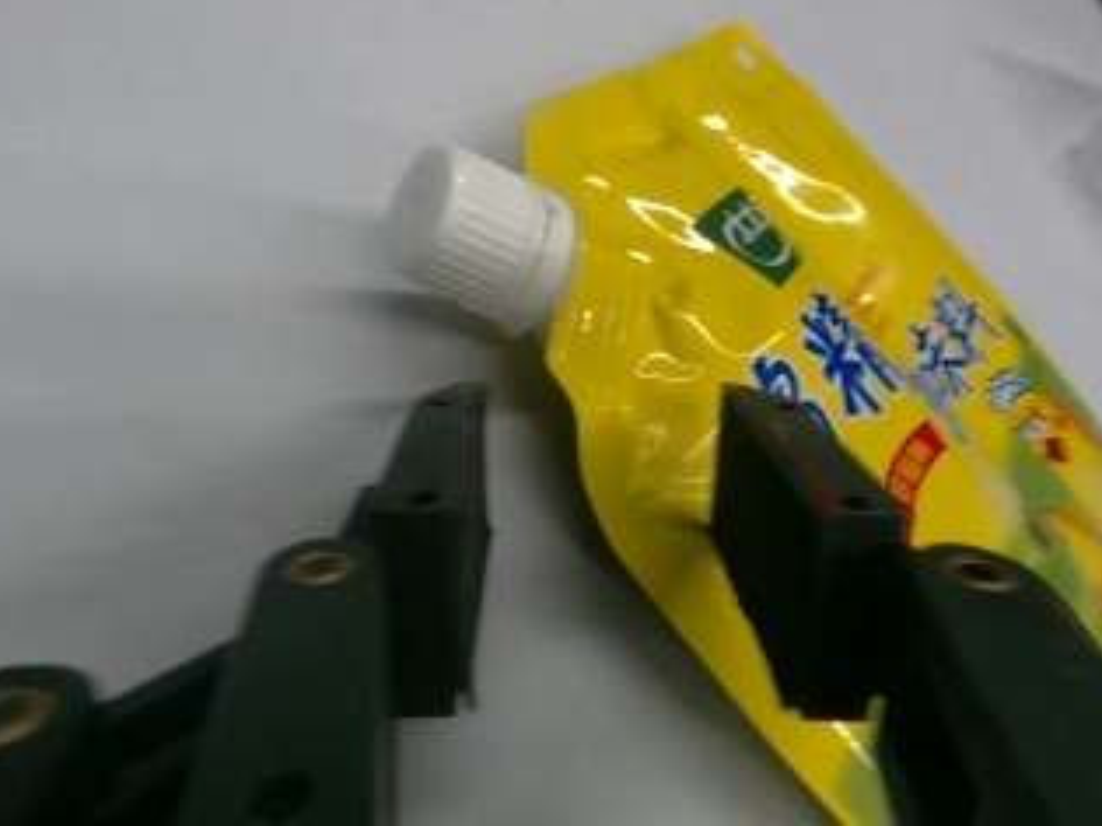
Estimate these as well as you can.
I want to know how far the white screw cap is from the camera. About 93 mm.
Before I do anything, I need to know how wide the white screw cap is. Best guess: 18 mm.
Can u tell how long the white screw cap is My estimate is 25 mm.
